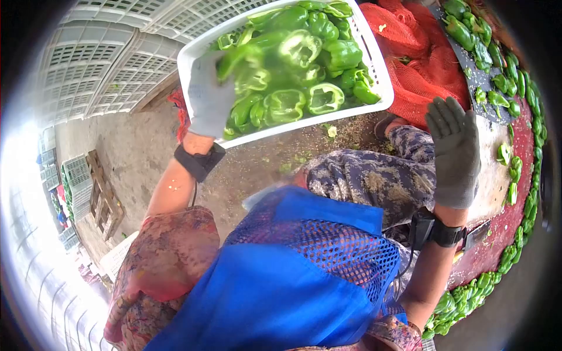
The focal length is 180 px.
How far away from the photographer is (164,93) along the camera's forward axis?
599mm

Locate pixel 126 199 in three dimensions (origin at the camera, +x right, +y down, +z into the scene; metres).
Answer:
(-1.159, 0.110, 0.996)

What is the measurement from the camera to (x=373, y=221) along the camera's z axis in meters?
0.222

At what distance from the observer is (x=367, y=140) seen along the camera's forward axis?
0.618 metres

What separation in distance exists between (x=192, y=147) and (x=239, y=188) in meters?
0.526

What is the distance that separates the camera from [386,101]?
1.127 ft

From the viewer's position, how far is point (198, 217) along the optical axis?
0.790 feet

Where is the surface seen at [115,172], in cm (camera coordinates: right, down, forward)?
(-123.1, -9.1, 92.4)

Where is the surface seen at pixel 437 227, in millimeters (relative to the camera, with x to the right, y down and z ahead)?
(225, 60, 177)

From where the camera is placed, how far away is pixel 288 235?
0.225 metres

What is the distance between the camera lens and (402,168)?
0.269m

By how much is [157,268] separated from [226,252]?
76 millimetres

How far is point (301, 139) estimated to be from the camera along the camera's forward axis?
662 millimetres

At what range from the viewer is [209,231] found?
0.210 metres

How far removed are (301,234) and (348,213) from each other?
0.075 metres

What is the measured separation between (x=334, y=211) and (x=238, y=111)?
0.338 m

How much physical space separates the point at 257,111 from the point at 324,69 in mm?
190
